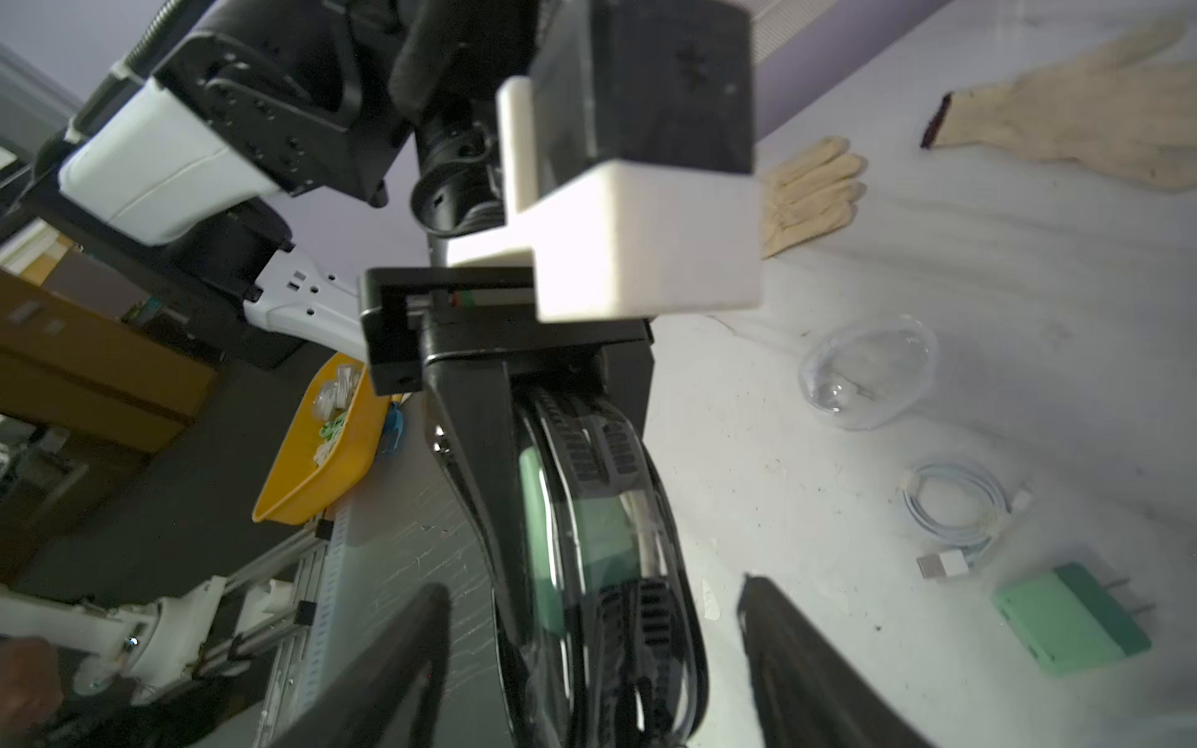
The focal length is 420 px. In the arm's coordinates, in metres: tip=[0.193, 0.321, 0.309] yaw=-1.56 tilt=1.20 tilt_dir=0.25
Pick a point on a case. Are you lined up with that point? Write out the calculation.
Case: at (603, 635)
Where the gripper would land if it went straight down: (629, 618)
Gap right in the picture ≈ -0.006 m
Gap up in the picture ≈ -0.003 m
Picture right, in the arm's axes = (cos(yaw), sin(yaw)) = (cos(-1.56), sin(-1.56)) = (0.011, -1.000)
Picture up, in the arm's axes = (-sin(yaw), cos(yaw)) = (1.000, 0.011)
Move = gap right * picture right + gap up * picture up = -0.006 * (0.011, -1.000) + (-0.003) * (1.000, 0.011) = (-0.003, 0.006) m
Goal = tip + move = (0.193, 0.321) + (-0.003, 0.006) = (0.190, 0.327) m
Distance to move = sqrt((-0.003)^2 + 0.006^2) = 0.007 m
Lined up (within 0.02 m)? 0.007 < 0.02, so yes
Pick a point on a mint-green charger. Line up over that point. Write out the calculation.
Mint-green charger: at (1067, 619)
Where the gripper would land if it went straight down: (629, 618)
Gap right in the picture ≈ 0.143 m
Gap up in the picture ≈ 0.024 m
Picture right, in the arm's axes = (cos(yaw), sin(yaw)) = (cos(-1.56), sin(-1.56)) = (0.011, -1.000)
Picture up, in the arm's axes = (-sin(yaw), cos(yaw)) = (1.000, 0.011)
Move = gap right * picture right + gap up * picture up = 0.143 * (0.011, -1.000) + 0.024 * (1.000, 0.011) = (0.026, -0.143) m
Goal = tip + move = (0.193, 0.321) + (0.026, -0.143) = (0.219, 0.178) m
Distance to move = sqrt(0.026^2 + (-0.143)^2) = 0.145 m
Lined up to begin with (within 0.02 m)? 0.145 >= 0.02, so no
